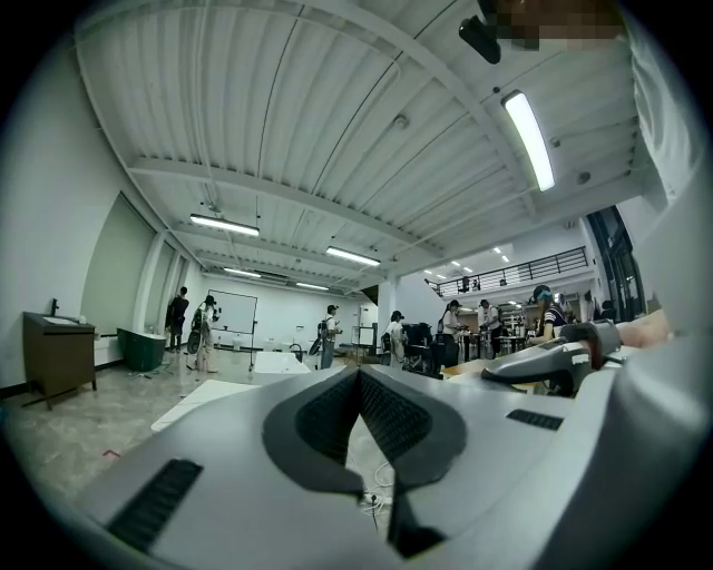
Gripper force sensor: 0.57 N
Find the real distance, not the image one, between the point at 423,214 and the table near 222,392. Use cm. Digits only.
314
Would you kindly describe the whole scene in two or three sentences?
The scene is a large, bright room with a white ribbed ceiling, long ceiling lights and a grey floor. Several people are standing in the background, with a whiteboard, a dark green bin and a brown cabinet-like stand toward the left. An upper level with a dark railing is visible on the right, and grey gripper parts fill the foreground.
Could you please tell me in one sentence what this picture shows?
It is a fisheye view from a gripper's camera, looking out over a large indoor workspace with several people standing around.
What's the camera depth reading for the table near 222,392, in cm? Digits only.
78
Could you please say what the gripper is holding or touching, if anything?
Nothing that can be seen.
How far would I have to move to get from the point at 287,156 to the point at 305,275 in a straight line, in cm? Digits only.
406
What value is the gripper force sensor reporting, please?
0.57 N
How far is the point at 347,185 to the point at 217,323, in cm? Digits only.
411
